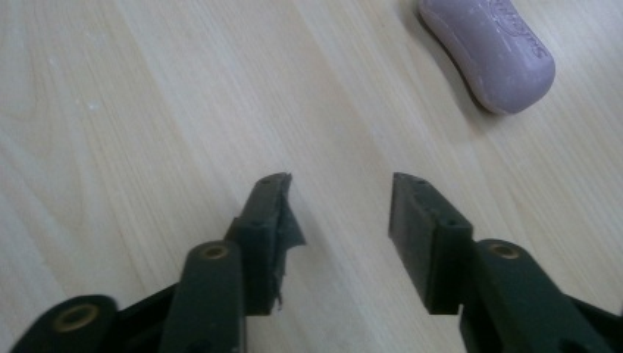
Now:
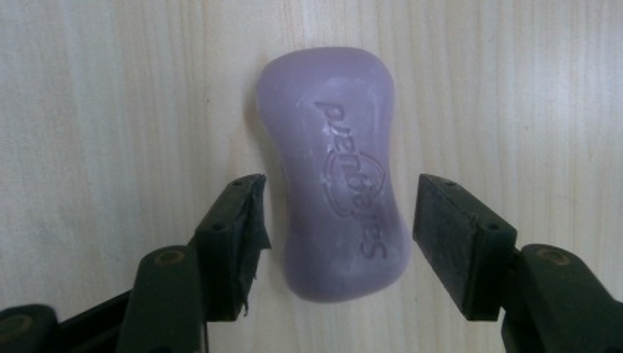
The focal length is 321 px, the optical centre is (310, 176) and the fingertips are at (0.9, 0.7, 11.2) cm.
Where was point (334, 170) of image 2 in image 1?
[496, 12]
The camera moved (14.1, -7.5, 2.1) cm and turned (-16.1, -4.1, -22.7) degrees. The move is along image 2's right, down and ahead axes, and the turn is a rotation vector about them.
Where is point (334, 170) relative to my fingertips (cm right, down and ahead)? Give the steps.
Match in image 1: (496, 12)
Lens distortion: small
With the camera's turn undone = (496, 12) rotated by (16.1, 4.1, 22.7) degrees = (647, -16)
Shift in x = 647 - 334 = 313 px
Pixels from centre = 647 - 310 = 337 px
Depth = (focal length * move right - pixels from centre * move ahead) / shift = (321 * 14.1 - 337 * 2.1) / 313 = (4526.1 - 707.7) / 313 = 3818.4 / 313 = 12.2 cm
Right of the camera = (x - centre x) * depth / focal length = (334 - 310) * 12.2 / 321 = 0.9 cm
Down from the camera = (y - centre y) * depth / focal length = (170 - 176) * 12.2 / 321 = -0.2 cm
From the fingertips = (right, down, depth) - fingertips = (0.9, -0.2, 12.2) - (0.9, 0.7, 11.2) = (0.0, -0.9, 1.0) cm
Between the fingers? maybe
